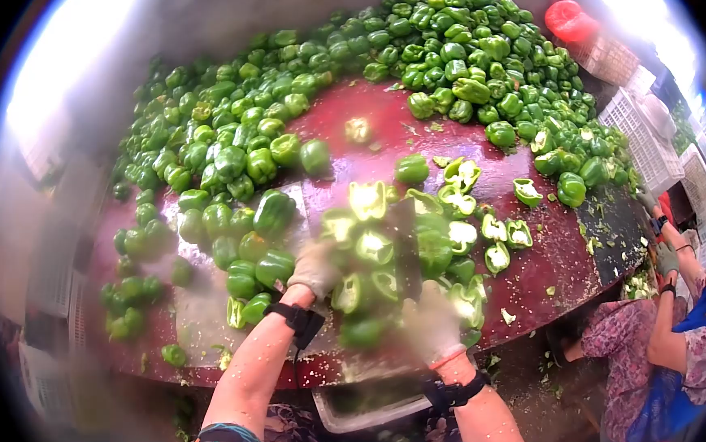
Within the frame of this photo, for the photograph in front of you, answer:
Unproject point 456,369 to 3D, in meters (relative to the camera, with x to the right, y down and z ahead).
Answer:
(0.129, 0.185, 0.254)

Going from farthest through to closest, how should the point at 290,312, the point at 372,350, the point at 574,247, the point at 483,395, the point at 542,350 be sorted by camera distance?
the point at 542,350 > the point at 574,247 > the point at 372,350 > the point at 290,312 > the point at 483,395

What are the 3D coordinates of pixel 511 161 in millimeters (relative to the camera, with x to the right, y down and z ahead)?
(457, -182, 612)

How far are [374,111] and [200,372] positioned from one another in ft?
2.81

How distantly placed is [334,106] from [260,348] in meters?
0.72

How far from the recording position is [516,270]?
0.47 metres

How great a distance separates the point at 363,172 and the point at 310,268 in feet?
1.01

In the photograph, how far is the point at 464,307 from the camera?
1.337ft

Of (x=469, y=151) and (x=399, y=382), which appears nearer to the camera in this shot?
(x=399, y=382)

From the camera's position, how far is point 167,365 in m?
0.43

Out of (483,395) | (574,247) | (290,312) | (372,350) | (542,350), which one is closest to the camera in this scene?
(483,395)

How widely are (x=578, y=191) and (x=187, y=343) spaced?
1.09 meters

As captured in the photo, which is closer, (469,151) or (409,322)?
(409,322)

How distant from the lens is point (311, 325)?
1.273ft

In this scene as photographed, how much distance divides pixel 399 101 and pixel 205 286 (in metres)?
0.77

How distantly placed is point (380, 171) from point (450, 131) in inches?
10.67

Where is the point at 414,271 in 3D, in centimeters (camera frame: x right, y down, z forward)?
(9.1, 7.4, 35.8)

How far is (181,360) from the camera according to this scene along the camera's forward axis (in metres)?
0.42

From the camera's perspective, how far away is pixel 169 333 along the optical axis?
468 mm

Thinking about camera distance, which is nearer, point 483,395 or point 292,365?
point 483,395

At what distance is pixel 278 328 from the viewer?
1.062 ft

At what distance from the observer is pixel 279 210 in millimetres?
524

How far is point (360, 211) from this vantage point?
51.1cm
